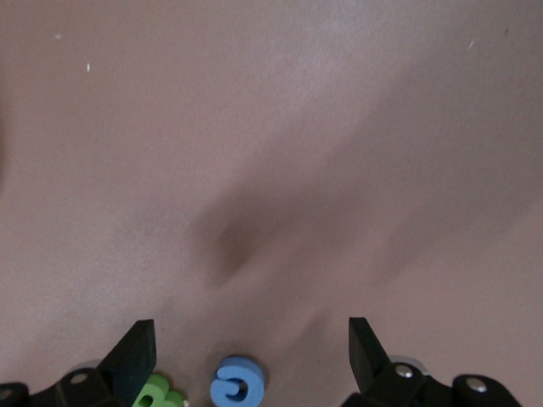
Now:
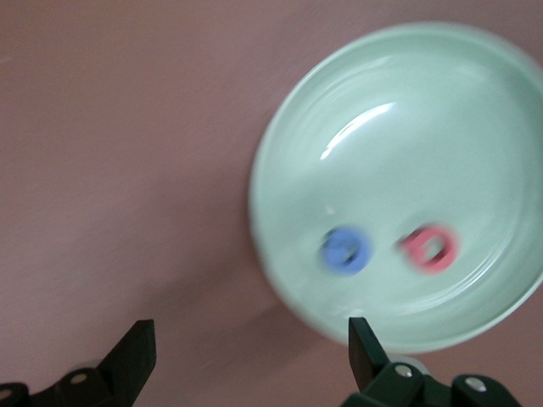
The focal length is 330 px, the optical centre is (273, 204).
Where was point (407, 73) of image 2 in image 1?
out of view
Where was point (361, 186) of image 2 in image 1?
out of view
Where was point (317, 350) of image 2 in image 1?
out of view
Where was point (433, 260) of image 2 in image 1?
out of view
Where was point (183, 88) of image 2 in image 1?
out of view
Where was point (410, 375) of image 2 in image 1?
on the gripper
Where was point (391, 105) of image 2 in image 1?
out of view
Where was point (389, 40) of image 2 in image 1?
out of view
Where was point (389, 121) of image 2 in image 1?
out of view
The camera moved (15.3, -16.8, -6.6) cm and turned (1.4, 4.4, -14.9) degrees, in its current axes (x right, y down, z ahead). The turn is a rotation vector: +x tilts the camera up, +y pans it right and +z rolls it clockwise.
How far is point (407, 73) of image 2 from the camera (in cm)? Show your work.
In image 1: out of view, so can't triangulate
Depth ~ 20.6 cm
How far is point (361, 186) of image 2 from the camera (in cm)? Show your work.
In image 1: out of view, so can't triangulate
Depth ~ 21.8 cm
